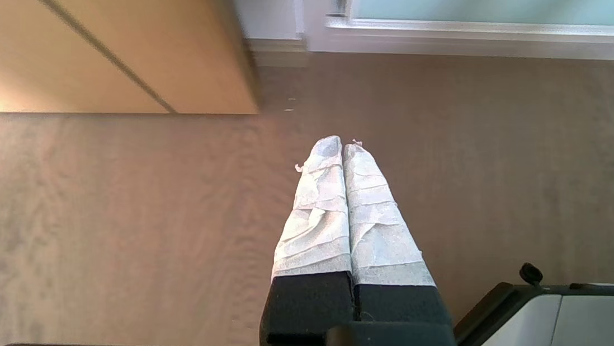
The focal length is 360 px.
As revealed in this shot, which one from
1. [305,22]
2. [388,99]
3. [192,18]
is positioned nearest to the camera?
[192,18]

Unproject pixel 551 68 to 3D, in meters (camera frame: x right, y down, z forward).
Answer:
(0.480, -0.207, 0.712)

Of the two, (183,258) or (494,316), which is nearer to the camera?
(494,316)

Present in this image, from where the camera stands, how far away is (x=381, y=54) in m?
0.718

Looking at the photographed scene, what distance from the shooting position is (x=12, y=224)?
665 mm

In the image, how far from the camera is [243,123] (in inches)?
27.26

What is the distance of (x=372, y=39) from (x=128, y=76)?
42.7 cm

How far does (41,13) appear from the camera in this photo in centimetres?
37.3

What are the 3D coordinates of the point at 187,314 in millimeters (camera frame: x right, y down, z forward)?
(-209, 246, 635)

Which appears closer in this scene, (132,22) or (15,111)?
(132,22)

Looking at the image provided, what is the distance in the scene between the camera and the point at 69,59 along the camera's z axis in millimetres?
473

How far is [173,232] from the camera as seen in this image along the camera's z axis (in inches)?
26.00

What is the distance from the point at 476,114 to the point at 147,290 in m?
0.687

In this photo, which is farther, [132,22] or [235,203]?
[235,203]

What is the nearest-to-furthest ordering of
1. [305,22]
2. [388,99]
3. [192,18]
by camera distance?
[192,18] < [305,22] < [388,99]

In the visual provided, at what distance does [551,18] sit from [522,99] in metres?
0.147

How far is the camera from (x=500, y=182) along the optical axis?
2.214ft

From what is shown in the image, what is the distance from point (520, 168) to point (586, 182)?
123mm

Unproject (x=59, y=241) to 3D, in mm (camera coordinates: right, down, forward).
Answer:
(-452, 124, 660)

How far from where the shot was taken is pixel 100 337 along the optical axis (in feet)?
2.068

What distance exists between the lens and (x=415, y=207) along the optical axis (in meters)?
0.667

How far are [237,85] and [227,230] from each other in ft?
0.864

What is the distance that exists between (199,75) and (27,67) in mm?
237
